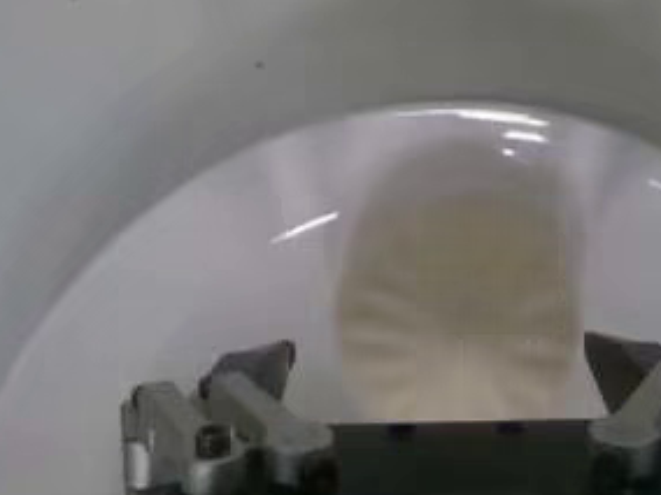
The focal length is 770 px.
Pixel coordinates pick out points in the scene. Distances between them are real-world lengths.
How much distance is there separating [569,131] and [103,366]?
0.561ft

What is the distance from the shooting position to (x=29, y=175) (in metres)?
0.283

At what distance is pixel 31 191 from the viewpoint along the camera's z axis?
28.3cm

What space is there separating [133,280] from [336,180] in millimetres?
73

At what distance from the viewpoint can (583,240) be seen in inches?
10.15

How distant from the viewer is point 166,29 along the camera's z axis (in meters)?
0.280

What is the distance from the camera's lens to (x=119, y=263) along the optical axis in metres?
0.257

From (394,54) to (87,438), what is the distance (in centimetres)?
16.6

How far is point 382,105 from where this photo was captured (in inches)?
10.81

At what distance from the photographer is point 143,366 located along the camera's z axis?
0.264 metres

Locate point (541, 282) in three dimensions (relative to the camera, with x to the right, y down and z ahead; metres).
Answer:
(0.072, 0.012, 0.257)

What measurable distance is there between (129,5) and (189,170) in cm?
6.4

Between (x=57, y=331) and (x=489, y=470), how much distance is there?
0.158m

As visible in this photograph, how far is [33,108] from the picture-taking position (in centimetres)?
28.3

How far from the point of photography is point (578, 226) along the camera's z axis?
25.7 centimetres

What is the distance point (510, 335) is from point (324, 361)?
6.5 cm

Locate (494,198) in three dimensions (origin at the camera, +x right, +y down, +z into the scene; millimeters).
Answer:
(56, -17, 256)

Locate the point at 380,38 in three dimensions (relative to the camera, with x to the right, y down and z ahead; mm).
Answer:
(19, -76, 275)
